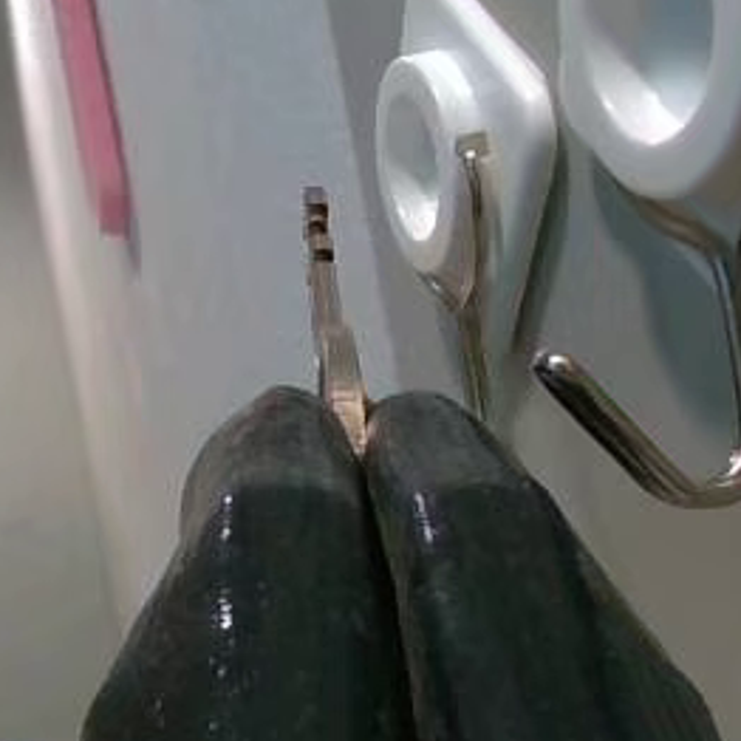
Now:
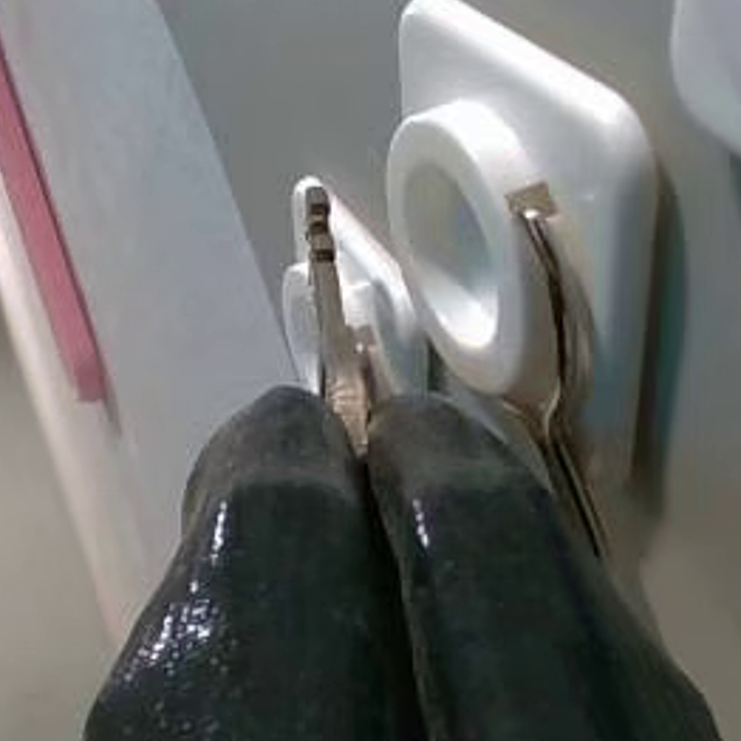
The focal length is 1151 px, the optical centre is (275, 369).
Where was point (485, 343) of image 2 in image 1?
[668, 137]
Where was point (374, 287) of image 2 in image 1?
[501, 89]
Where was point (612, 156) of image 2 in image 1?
out of view
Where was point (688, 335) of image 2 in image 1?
out of view
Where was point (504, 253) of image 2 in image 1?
out of view
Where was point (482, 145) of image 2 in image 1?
out of view
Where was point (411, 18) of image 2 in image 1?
out of view
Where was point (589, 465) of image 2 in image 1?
out of view
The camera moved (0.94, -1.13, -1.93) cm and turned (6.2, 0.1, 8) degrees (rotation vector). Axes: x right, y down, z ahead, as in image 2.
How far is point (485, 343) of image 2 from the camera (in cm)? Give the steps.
Match in image 1: (668, 137)
Lens distortion: small
Without the rotation = (668, 137) rotated by (-6.2, -0.1, -8) degrees = (632, 213)
Parallax in x = 632 - 485 = 147 px
Pixels from centre = 632 - 275 = 357 px
Depth = (focal length * move right - pixels from centre * move ahead) / parallax = (1151 * 0.94 - 357 * (-1.93)) / 147 = (1081.94 - (-689.01)) / 147 = 1770.95 / 147 = 12.0 cm
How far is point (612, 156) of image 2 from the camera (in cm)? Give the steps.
Match in image 1: out of view, so can't triangulate
Depth by eye: about 9.3 cm
